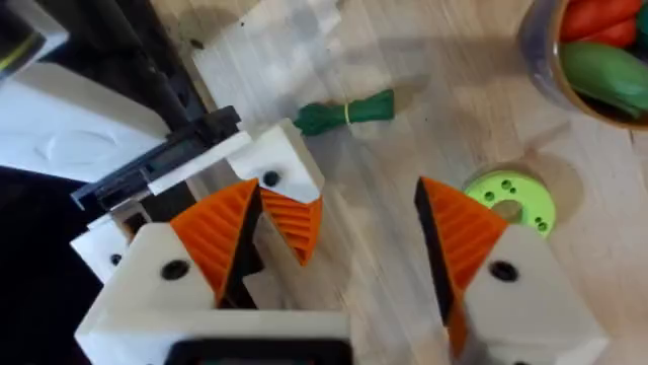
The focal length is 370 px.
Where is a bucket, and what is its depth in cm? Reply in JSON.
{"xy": [539, 62], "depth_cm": 28.3}
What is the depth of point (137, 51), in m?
0.22
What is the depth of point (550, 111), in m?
0.35
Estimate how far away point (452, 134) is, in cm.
37.0
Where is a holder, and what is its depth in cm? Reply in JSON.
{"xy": [522, 190], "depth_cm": 35.7}
